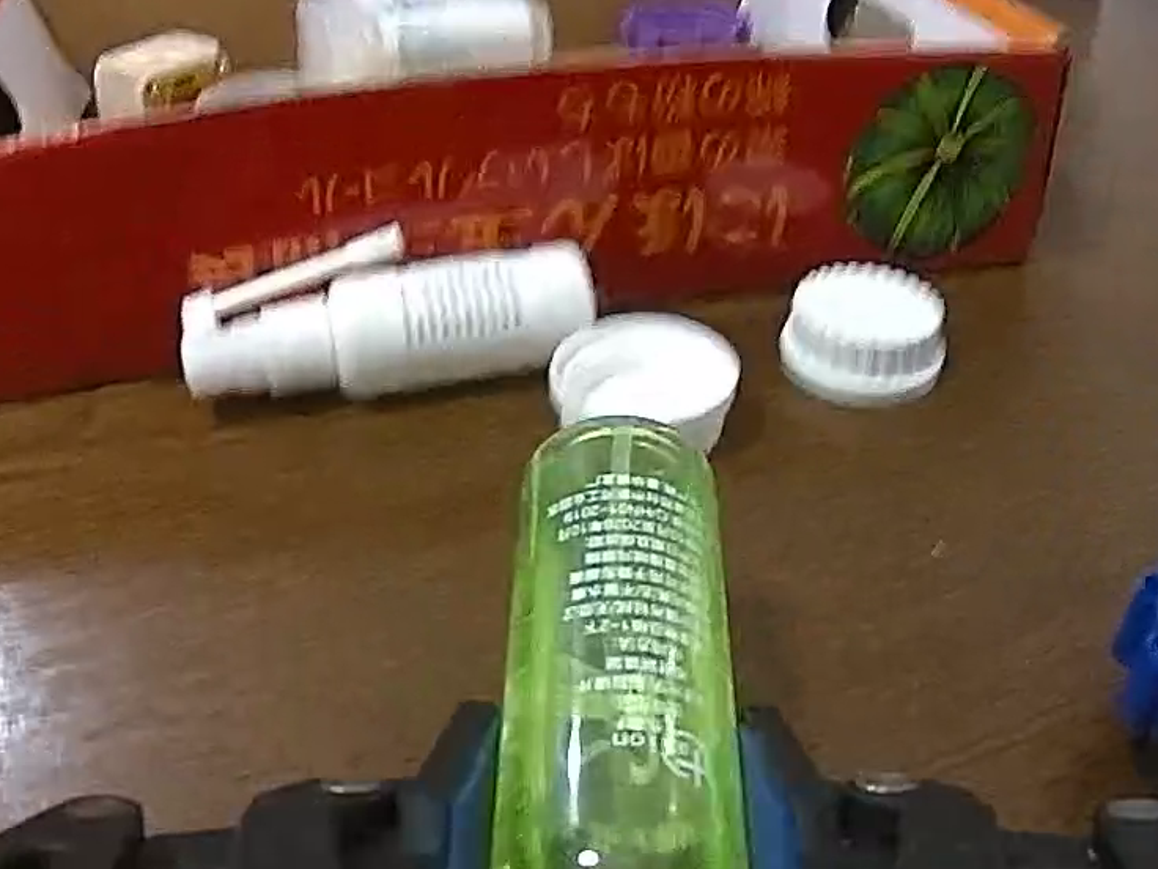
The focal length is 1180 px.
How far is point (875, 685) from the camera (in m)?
0.20
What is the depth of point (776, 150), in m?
0.29
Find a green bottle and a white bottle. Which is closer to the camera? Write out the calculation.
Green bottle: at (615, 846), depth ≈ 12.5 cm
White bottle: at (485, 312), depth ≈ 26.3 cm
Compare the depths: 12.5 < 26.3
Closer: green bottle
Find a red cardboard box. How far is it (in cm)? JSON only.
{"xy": [886, 120], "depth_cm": 29.2}
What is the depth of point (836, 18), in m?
0.42
